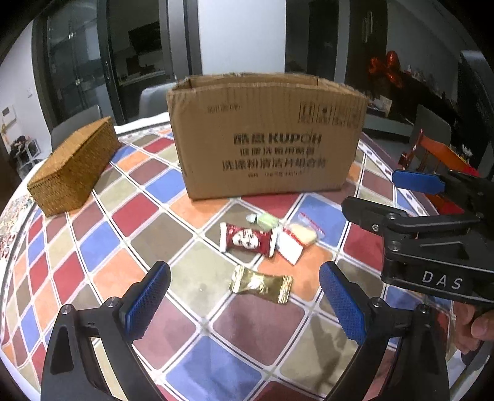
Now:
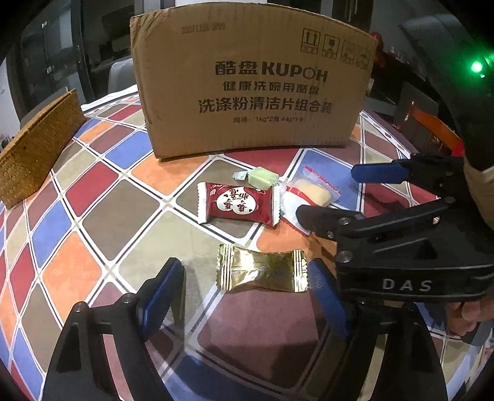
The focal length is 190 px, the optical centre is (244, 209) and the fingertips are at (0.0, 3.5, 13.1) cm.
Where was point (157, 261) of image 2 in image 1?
[190, 276]
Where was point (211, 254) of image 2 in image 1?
[227, 273]
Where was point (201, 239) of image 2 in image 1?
[221, 262]
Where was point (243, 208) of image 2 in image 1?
[250, 244]
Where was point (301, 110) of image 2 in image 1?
[300, 166]
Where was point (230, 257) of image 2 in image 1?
[240, 275]
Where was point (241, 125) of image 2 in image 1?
[254, 179]
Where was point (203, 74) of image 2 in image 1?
[224, 143]
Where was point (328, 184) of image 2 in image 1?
[316, 227]
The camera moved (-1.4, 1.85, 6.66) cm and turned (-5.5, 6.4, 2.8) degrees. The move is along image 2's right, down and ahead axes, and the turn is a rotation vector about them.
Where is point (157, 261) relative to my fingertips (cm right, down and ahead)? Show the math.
In image 1: (190, 276)
Lens distortion: too large to triangulate
Depth ≈ 12.1 cm
Right of the camera ≈ -6.2 cm
Down from the camera ≈ 3.7 cm
From the fingertips = (right, down, depth) - fingertips = (-6.2, 3.7, 12.1) - (0.0, 3.5, 13.1) = (-6.2, 0.2, -1.0) cm
Between the fingers? no
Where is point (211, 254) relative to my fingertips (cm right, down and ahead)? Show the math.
In image 1: (227, 273)
Lens distortion: small
With the camera's turn undone = (227, 273) rotated by (5.5, -6.4, -2.8) degrees = (209, 255)
Shift in x = 209 - 211 = -2 px, too small to triangulate
Depth ≈ 12.7 cm
Right of the camera = (x - centre x) × depth / focal length = (211 - 244) × 12.7 / 190 = -2.2 cm
Down from the camera = (y - centre y) × depth / focal length = (254 - 209) × 12.7 / 190 = 3.0 cm
From the fingertips = (right, down, depth) - fingertips = (-2.2, 3.0, 12.7) - (0.0, 3.5, 13.1) = (-2.2, -0.5, -0.4) cm
Between the fingers? maybe
